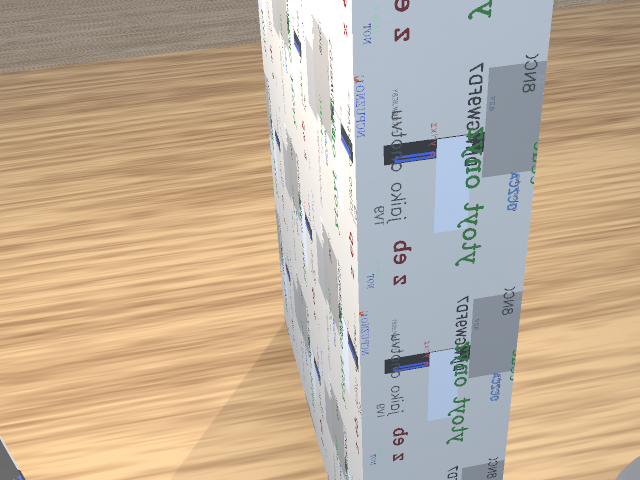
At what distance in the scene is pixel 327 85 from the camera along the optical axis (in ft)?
0.88

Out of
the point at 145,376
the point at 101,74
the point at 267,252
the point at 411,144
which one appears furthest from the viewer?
the point at 101,74

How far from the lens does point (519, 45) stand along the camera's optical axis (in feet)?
0.77

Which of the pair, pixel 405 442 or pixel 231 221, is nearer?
pixel 405 442

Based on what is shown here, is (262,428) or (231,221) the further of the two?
(231,221)

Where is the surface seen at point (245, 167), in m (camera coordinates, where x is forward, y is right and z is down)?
(0.685, -0.058, -0.056)

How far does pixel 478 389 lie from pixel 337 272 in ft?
0.20

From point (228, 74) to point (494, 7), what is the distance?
2.066 ft

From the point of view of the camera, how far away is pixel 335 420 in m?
0.37

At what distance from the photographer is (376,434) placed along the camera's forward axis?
305mm

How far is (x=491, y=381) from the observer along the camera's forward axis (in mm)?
302

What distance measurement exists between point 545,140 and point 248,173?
236mm

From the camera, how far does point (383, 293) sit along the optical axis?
0.890 ft

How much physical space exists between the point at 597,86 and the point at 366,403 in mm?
567

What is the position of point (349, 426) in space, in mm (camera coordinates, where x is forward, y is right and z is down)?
(329, 11, 69)

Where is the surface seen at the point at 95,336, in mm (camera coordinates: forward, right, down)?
(523, -133, 57)

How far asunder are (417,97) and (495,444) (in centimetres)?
14.5

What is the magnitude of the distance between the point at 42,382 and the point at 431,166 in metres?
0.32

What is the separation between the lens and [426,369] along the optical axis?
0.960 feet

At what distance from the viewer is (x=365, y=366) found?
28.6 cm

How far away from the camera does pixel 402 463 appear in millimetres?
315

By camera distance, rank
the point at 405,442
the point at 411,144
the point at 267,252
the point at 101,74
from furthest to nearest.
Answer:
the point at 101,74, the point at 267,252, the point at 405,442, the point at 411,144
